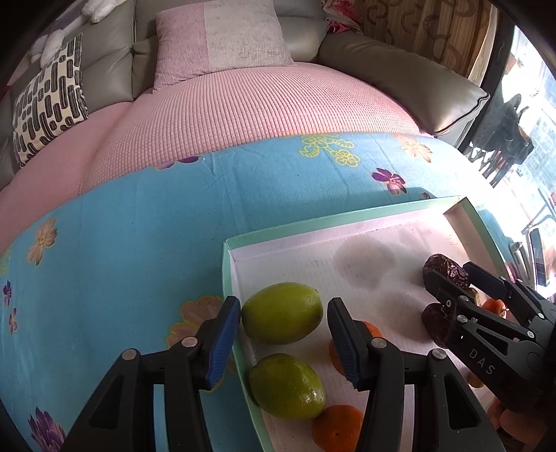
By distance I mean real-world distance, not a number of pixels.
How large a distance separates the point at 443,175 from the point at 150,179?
16.40 inches

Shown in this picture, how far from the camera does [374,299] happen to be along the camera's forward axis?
15.6cm

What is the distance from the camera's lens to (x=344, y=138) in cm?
26.8

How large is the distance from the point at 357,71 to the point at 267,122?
0.475 meters

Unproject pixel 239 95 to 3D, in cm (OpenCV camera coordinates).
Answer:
(-7.8, -27.6, 31.8)

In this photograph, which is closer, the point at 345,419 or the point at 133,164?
the point at 345,419

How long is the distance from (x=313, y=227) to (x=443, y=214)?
0.187 metres

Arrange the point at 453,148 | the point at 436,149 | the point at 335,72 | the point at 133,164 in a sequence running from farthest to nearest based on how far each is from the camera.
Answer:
the point at 335,72 > the point at 453,148 > the point at 436,149 > the point at 133,164

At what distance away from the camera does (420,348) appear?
135mm

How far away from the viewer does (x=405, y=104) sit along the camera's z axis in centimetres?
38.5

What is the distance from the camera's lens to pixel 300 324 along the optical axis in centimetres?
10.3

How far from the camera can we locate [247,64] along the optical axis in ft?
1.367

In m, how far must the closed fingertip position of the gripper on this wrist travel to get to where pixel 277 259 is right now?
0.045

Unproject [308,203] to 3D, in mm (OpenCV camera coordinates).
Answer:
(26, -40, 202)

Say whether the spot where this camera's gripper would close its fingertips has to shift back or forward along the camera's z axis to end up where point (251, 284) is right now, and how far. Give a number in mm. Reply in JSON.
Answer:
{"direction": "forward", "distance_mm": 28}

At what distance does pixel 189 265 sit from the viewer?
0.167 meters

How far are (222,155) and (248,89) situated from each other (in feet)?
0.719

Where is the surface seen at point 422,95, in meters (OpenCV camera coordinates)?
(0.350, -0.371, 0.343)

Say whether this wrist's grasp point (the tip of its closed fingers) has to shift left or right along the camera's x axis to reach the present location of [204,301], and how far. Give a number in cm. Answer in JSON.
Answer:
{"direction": "left", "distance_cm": 5.9}

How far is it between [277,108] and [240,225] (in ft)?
0.789

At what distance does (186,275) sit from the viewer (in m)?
0.162

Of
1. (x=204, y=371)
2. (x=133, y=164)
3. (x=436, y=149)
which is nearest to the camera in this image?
(x=204, y=371)

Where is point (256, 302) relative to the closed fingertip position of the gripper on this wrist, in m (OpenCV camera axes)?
(-0.013, -0.005, -0.021)

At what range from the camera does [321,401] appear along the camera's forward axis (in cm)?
9.9

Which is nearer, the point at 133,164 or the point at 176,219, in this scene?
the point at 176,219

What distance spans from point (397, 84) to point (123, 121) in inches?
26.89

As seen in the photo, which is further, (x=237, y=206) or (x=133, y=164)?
(x=133, y=164)
